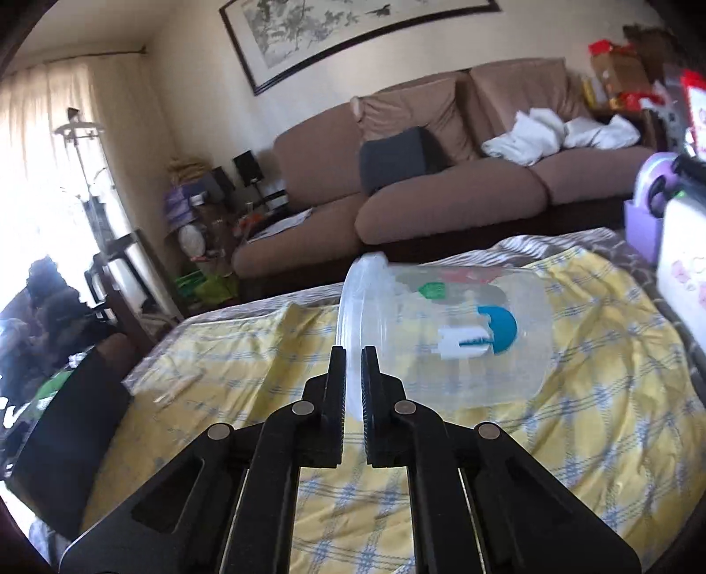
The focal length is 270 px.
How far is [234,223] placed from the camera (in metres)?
1.19

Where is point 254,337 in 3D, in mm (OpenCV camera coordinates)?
(-142, 79, 382)

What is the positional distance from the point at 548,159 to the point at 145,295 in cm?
218.4

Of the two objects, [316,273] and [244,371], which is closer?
[244,371]

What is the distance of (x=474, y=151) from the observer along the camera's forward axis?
105.5 centimetres

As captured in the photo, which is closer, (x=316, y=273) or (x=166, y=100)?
(x=316, y=273)

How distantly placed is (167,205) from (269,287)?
127.7 centimetres

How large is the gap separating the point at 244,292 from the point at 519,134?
1416 millimetres

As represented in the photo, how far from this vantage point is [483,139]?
1056 mm

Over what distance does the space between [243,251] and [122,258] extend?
0.97 m

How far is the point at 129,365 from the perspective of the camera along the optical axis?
759mm

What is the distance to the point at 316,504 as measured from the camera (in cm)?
13.9

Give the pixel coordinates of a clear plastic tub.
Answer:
(445, 335)

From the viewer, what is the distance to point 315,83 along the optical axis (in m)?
1.36

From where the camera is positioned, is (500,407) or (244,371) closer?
(500,407)

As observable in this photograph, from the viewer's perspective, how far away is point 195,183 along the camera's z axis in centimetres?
163.1

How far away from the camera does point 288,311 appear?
379mm

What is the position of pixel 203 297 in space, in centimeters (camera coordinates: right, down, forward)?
(-83.3, 7.3, 138.4)
